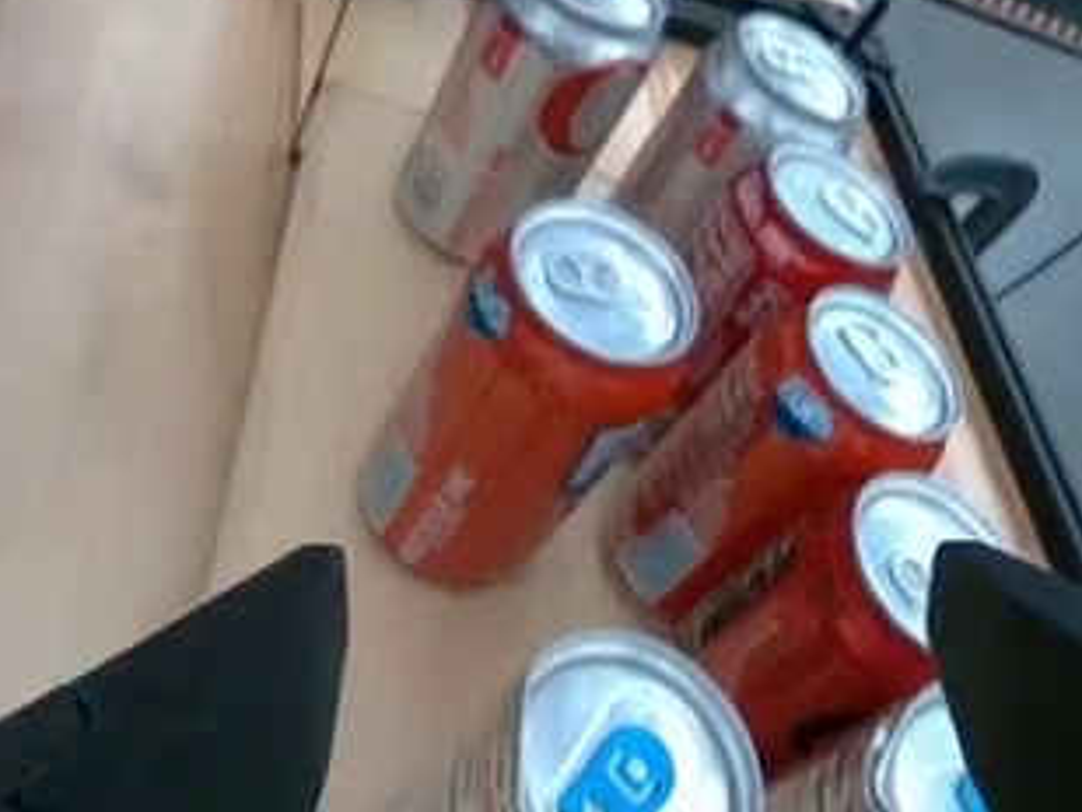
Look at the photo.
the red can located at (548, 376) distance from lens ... 29 centimetres
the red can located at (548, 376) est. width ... 6 centimetres
